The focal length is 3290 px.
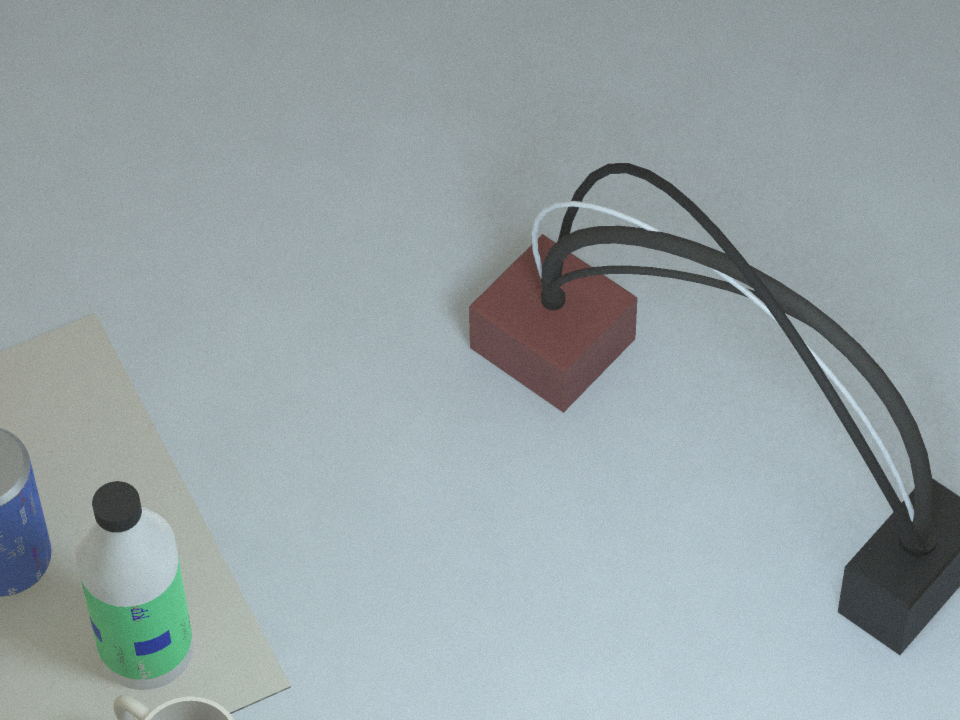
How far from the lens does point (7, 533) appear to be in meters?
2.176

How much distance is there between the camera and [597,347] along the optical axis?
230.2cm

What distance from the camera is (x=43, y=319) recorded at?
237.3 cm

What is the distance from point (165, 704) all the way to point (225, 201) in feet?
1.521

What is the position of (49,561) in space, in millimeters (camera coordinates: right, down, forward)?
(-295, 138, 2252)

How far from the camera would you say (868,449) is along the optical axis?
2.010 m

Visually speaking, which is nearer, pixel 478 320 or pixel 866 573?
pixel 866 573

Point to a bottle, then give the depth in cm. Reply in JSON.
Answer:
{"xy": [134, 590], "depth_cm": 209.2}

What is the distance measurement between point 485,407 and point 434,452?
52 mm

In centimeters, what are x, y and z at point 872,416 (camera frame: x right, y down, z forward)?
(27.7, 4.0, 231.7)

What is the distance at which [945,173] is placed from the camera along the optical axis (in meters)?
2.434

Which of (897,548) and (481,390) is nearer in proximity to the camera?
(897,548)

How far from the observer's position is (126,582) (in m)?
2.088

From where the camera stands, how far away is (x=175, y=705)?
6.941 ft

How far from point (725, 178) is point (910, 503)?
1.193ft

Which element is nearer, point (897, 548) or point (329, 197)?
point (897, 548)

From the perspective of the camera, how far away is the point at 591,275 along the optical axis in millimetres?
2229

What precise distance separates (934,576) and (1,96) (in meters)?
0.809
